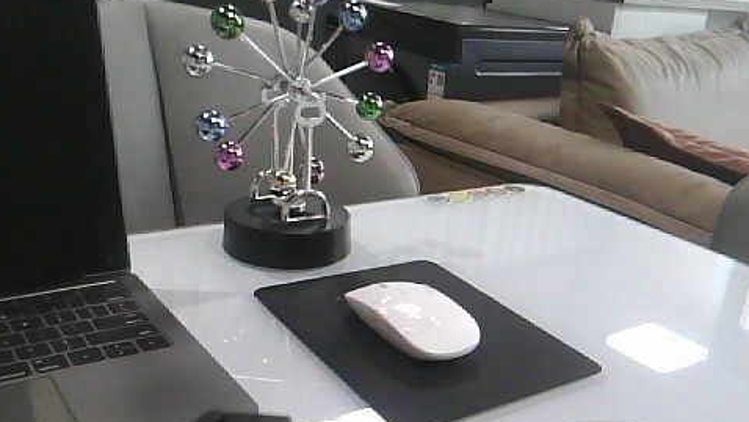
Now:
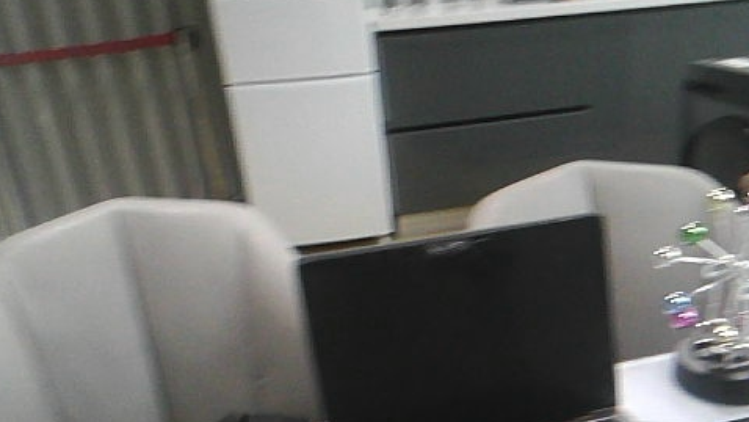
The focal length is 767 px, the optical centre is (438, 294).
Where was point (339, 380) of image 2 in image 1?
out of view
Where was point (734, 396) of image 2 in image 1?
[293, 258]
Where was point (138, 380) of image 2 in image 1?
out of view
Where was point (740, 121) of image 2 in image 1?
hidden
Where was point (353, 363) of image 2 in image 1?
out of view
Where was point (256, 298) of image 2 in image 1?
out of view
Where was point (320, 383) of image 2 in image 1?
out of view
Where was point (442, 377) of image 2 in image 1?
out of view
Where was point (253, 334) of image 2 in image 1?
out of view
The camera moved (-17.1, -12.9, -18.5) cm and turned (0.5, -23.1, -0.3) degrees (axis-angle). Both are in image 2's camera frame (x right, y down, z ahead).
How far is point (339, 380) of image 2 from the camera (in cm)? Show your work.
Same point in image 1: out of view, so can't triangulate
Depth ≈ 70.3 cm
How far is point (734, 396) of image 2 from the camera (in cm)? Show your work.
Same point in image 1: (293, 258)
Lens distortion: small
Without the rotation = (293, 258) rotated by (-0.5, 23.1, 0.3) degrees = (607, 265)
Shift in y = 265 - 396 = -131 px
Pixels from centre = 265 - 294 = -29 px
Depth = (focal length * move down - pixels from centre * move ahead) / shift = (767 * (-12.9) - (-29) * (-18.5)) / (-131) = (-9894.3 - 536.5) / (-131) = -10430.8 / (-131) = 79.6 cm
